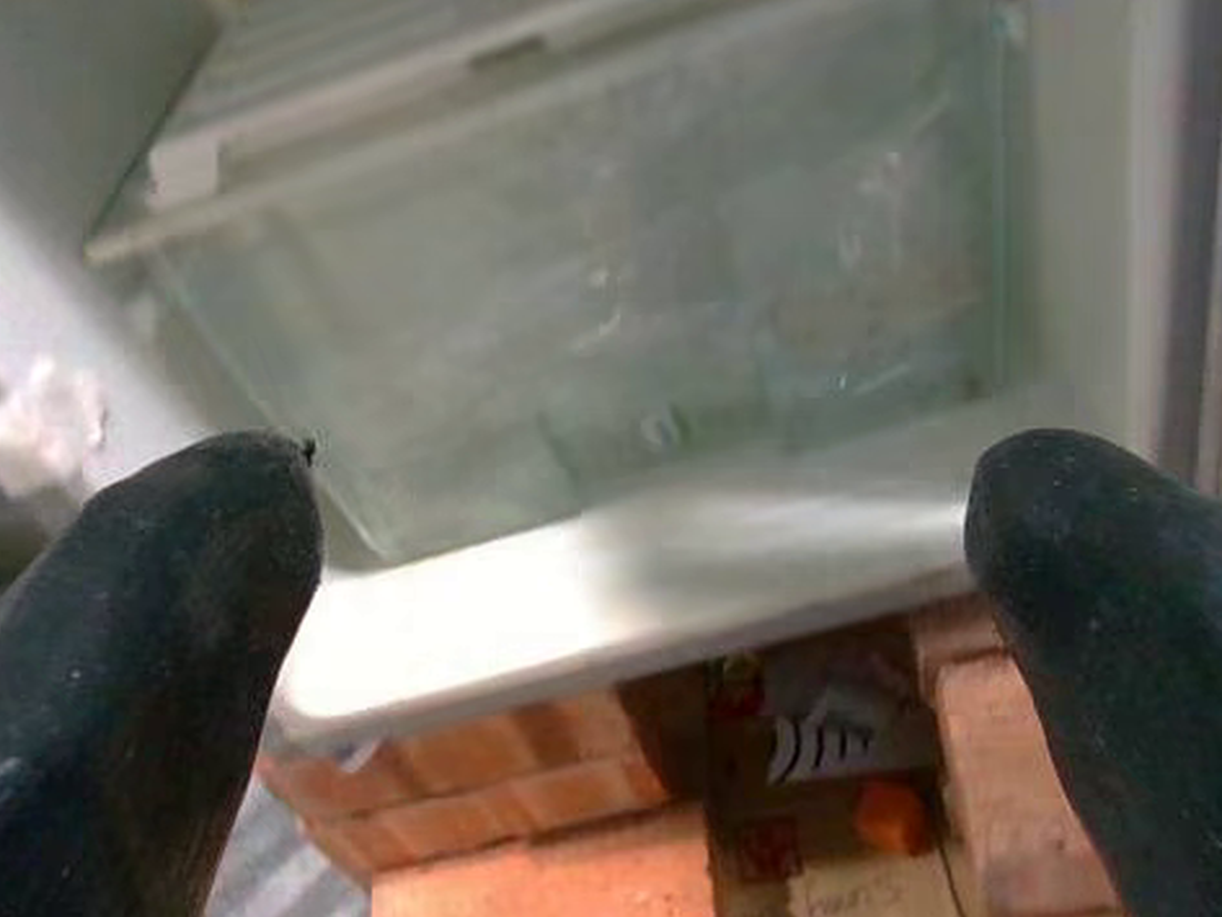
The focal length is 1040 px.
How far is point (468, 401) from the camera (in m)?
0.50
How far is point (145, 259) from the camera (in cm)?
43.0
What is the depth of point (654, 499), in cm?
53.6
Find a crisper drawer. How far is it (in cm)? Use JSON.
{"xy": [649, 251], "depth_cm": 45.0}
